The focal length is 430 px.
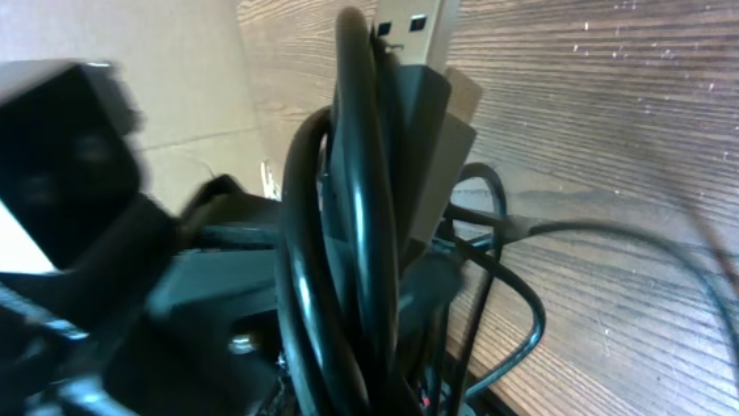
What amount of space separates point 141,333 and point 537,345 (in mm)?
265

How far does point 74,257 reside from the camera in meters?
0.107

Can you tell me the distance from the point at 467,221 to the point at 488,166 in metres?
0.052

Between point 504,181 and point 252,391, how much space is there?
0.681 feet

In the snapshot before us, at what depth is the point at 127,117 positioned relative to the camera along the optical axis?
121mm

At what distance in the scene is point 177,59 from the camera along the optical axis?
2.445 ft

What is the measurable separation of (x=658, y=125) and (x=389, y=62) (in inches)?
6.04

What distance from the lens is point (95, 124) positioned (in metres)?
0.109

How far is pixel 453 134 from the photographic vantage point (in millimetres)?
106

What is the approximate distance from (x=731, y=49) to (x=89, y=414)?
236 mm

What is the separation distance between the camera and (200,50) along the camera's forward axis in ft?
2.488

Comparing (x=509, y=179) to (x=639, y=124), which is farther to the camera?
(x=509, y=179)

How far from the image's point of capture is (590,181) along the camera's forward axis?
22.5 centimetres

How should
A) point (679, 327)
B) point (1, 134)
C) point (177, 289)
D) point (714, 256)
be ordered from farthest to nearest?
point (679, 327) → point (714, 256) → point (177, 289) → point (1, 134)

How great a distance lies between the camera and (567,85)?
0.220 m

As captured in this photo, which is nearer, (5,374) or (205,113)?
(5,374)

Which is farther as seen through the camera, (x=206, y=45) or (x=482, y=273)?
(x=206, y=45)

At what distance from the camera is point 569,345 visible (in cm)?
27.0

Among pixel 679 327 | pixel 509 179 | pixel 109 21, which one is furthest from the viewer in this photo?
pixel 109 21

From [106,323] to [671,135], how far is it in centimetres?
22.4

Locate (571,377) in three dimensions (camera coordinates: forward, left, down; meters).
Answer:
(0.276, -0.130, 0.109)

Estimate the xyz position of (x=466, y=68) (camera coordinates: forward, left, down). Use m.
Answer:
(0.281, -0.063, -0.091)

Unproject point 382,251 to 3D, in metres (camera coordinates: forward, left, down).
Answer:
(0.072, -0.002, 0.007)
